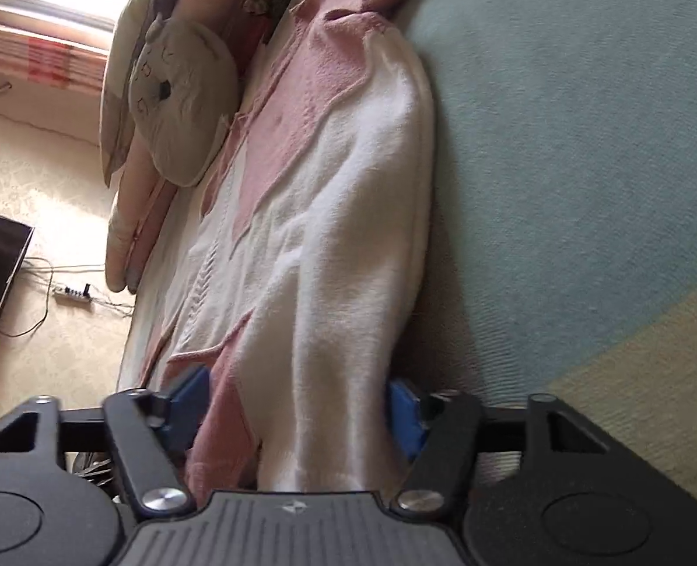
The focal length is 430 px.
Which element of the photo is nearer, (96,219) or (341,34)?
(341,34)

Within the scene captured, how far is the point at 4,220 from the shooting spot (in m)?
1.784

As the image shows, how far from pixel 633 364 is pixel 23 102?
3393 millimetres

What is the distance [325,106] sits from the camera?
0.282 m

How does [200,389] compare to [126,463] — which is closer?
[126,463]

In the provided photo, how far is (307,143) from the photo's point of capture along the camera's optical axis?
305mm

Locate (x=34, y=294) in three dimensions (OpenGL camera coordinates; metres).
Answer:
(-1.606, -0.066, -1.822)

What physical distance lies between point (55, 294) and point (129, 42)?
158.2 centimetres

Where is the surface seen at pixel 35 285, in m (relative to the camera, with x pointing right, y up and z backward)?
(-1.618, -0.020, -1.851)

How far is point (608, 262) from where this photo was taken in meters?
0.102

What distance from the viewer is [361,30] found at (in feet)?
0.755

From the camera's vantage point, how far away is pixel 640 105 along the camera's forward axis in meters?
0.097

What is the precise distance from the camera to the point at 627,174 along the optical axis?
10.0 centimetres

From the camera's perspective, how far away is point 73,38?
209.2cm

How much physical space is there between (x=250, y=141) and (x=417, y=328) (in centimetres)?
42.2

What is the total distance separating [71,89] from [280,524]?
3222mm

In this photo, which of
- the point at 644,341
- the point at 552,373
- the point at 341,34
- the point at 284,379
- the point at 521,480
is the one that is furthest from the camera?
the point at 341,34

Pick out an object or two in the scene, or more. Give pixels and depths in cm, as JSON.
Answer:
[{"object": "sweater", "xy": [339, 199], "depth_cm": 19.3}]
